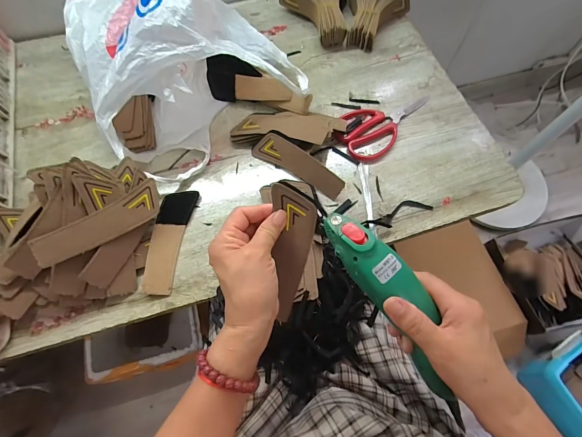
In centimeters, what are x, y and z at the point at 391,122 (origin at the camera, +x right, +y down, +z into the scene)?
(17.4, -16.5, 53.5)

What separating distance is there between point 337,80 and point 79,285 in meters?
0.53

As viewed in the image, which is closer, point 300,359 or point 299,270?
point 299,270

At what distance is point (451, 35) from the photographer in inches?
40.07

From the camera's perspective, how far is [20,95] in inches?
22.58

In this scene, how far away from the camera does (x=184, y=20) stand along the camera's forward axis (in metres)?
0.39

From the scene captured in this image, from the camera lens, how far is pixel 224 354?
9.93 inches

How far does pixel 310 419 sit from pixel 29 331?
0.37 m

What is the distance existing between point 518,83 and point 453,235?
96.6 cm

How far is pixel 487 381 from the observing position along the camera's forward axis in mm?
238

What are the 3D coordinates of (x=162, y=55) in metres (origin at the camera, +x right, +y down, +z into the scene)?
(-0.165, -0.210, 0.400)

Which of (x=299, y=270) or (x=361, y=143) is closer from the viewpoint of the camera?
(x=299, y=270)

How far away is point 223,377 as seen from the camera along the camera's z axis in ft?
0.81

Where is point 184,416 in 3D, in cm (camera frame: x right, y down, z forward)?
(-8.4, 15.6, 24.5)

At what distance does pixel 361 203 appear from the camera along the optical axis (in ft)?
1.55

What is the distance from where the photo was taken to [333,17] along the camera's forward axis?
581 millimetres

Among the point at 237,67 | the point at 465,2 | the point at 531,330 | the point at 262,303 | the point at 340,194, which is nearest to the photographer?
the point at 262,303

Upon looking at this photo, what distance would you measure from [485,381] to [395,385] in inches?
6.74

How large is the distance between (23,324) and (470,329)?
50.6 cm

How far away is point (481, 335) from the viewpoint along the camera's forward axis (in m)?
0.25

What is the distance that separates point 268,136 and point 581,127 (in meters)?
1.38

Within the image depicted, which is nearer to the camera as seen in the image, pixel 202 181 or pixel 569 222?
pixel 202 181

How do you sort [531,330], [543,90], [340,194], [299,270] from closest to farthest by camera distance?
[299,270], [340,194], [531,330], [543,90]
